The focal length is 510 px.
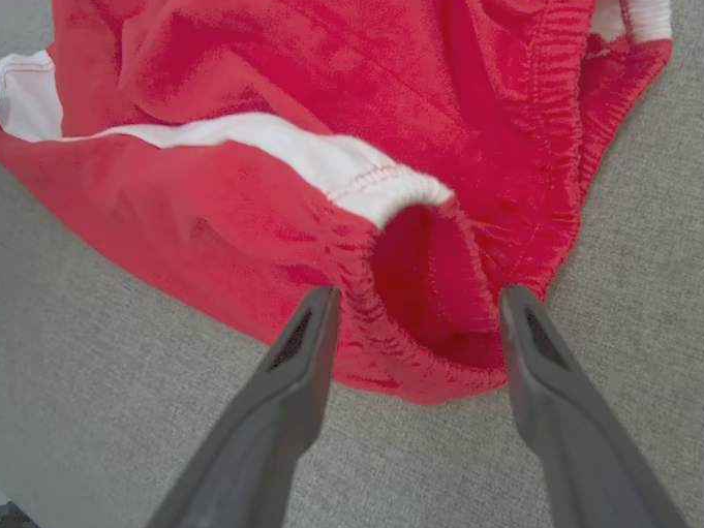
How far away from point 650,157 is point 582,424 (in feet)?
0.369

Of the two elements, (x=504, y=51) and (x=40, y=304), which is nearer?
(x=504, y=51)

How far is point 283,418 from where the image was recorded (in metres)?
0.078

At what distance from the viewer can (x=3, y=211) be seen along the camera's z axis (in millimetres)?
270

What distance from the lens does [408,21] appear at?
0.152m

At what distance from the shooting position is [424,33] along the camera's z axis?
0.151 metres

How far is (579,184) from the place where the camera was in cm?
13.9

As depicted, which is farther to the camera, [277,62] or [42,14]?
[42,14]

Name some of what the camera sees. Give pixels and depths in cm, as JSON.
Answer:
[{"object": "shorts", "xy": [312, 62], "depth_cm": 16.0}]

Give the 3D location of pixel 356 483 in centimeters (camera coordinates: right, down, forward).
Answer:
(0.2, 6.6, 15.7)

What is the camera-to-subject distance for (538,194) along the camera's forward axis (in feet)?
0.477

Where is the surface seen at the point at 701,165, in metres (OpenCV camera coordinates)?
(0.106, -0.030, 0.140)

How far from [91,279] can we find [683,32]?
249 mm

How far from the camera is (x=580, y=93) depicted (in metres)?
0.151

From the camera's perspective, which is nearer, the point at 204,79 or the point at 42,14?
the point at 204,79

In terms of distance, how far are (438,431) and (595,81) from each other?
120mm

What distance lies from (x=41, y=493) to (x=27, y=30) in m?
0.257

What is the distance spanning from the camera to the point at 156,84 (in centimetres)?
19.2
